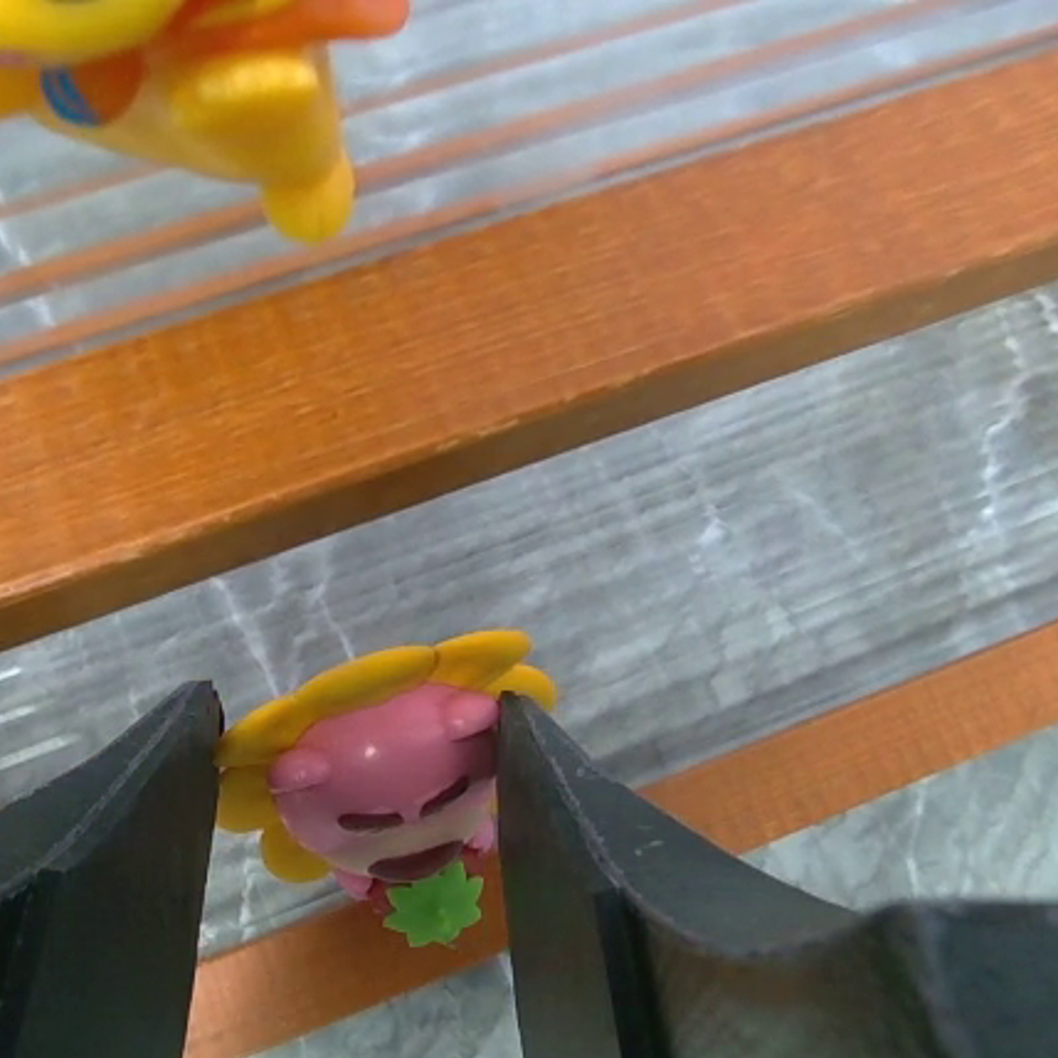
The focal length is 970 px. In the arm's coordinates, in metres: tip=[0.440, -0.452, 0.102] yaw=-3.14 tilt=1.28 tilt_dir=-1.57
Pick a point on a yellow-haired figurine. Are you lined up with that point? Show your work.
Yellow-haired figurine: pixel (215, 87)
Spot straight below the gripper: (362, 712)
Offset right in the image ≈ -0.006 m
Offset up in the image ≈ 0.013 m
Image right, in the arm's axes = (cos(yaw), sin(yaw)) = (cos(-3.14), sin(-3.14)) = (-1.000, -0.002)
Image up, in the arm's axes = (-sin(yaw), cos(yaw)) = (0.002, -1.000)
Move = offset right × image right + offset up × image up = -0.006 × (-1.000, -0.002) + 0.013 × (0.002, -1.000) = (0.006, -0.013) m
Target = tip + move = (0.440, -0.452) + (0.006, -0.013) = (0.446, -0.465) m
Length of the move = √(0.006² + (-0.013)²) = 0.014 m
Lined up (within 0.02 m)? 0.014 < 0.02, so yes
